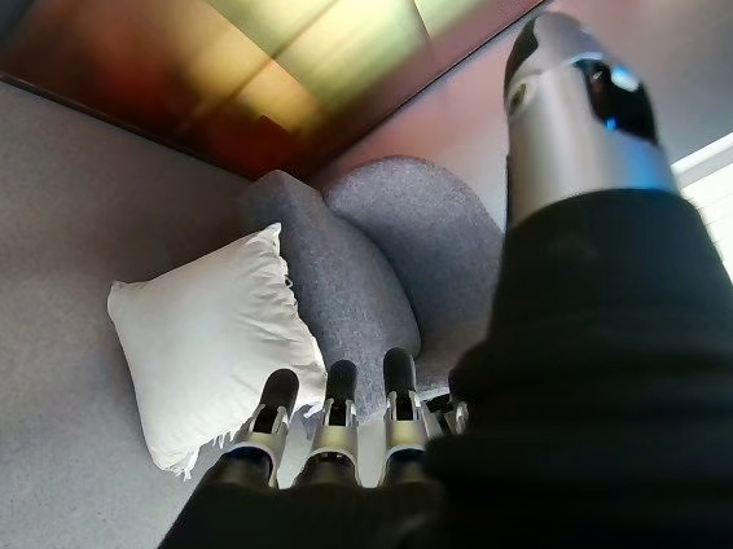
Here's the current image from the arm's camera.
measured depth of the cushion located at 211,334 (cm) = 72.8
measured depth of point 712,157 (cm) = 133.2
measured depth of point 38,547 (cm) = 58.3
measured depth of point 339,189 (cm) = 108.5
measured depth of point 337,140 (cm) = 168.9
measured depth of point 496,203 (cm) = 150.5
